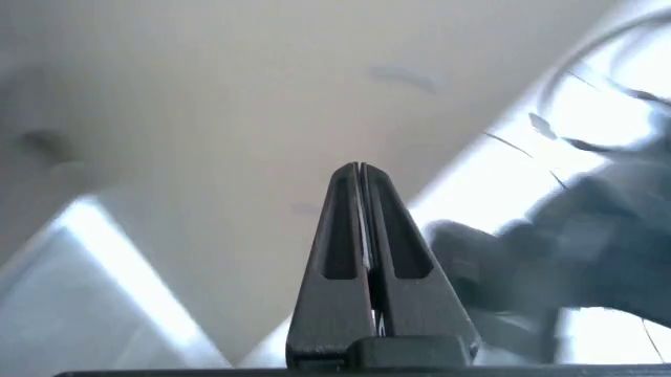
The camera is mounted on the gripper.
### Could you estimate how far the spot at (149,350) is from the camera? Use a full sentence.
Measured from the camera, the spot at (149,350) is 0.615 meters away.

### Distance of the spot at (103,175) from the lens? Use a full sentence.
The camera sees the spot at (103,175) at a depth of 0.524 meters.

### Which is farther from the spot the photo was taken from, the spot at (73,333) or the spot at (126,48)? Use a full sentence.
Between the spot at (73,333) and the spot at (126,48), the one lying at greater depth is the spot at (73,333).

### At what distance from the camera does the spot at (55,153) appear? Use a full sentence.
Relative to the camera, the spot at (55,153) sits at a depth of 0.498 meters.

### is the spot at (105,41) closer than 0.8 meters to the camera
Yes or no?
Yes.

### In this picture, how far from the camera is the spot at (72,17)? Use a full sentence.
The z-distance from the camera to the spot at (72,17) is 0.316 meters.

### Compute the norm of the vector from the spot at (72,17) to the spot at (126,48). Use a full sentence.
A string stretched from the spot at (72,17) to the spot at (126,48) would measure 0.048 meters.

